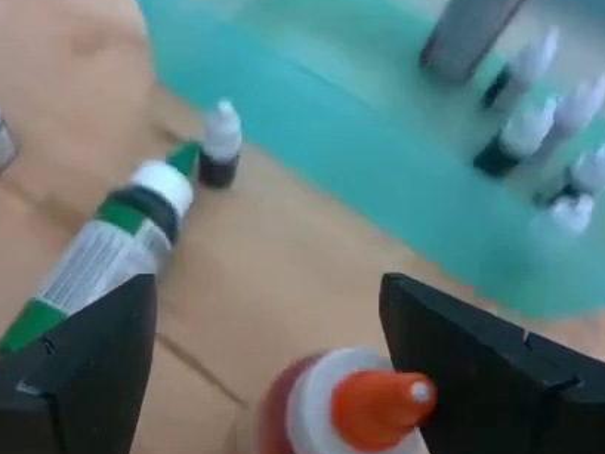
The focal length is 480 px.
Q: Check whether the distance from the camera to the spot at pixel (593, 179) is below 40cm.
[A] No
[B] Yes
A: [B]
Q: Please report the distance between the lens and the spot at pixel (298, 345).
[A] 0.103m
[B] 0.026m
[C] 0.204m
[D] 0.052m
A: [C]
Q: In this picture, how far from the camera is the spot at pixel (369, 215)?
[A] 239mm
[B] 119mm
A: [A]
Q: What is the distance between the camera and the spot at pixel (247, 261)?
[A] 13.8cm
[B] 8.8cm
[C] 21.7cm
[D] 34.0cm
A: [C]
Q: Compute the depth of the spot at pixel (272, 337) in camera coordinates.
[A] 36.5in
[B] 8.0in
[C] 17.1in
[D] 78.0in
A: [B]
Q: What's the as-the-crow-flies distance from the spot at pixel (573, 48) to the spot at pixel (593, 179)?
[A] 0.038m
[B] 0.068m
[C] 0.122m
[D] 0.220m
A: [C]
